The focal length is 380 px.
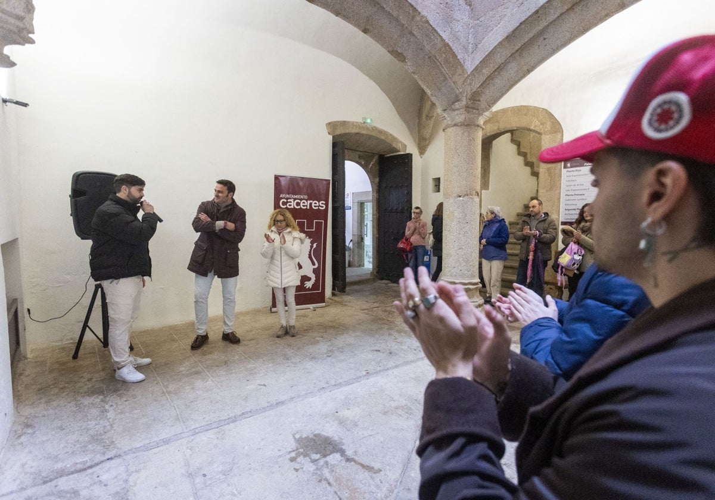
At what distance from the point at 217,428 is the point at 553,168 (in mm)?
5169

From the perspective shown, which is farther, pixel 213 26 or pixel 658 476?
pixel 213 26

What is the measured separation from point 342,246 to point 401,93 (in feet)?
9.92

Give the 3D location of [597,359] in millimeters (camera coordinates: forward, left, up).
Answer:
(554, -355, -162)

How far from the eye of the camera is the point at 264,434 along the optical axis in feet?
7.39

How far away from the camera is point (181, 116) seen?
449 centimetres

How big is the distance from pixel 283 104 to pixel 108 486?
476 cm

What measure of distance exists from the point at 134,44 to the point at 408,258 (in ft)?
15.9

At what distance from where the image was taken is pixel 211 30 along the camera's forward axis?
463 centimetres

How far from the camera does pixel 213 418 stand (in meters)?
2.44

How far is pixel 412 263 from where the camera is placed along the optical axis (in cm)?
657

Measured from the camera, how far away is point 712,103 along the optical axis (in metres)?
0.43

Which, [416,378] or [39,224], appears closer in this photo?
[416,378]

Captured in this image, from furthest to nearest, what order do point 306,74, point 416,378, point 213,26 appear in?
1. point 306,74
2. point 213,26
3. point 416,378

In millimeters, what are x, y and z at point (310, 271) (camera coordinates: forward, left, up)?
(5352, 675, -301)

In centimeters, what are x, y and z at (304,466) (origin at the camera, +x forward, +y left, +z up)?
(196, 27, -113)

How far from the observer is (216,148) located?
15.6 ft

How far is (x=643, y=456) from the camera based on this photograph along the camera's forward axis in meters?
0.40

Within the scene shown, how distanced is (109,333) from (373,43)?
17.7ft

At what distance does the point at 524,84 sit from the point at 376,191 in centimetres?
336

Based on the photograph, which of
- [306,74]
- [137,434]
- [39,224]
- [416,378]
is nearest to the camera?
[137,434]

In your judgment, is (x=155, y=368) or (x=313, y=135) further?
(x=313, y=135)

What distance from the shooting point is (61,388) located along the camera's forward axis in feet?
9.43
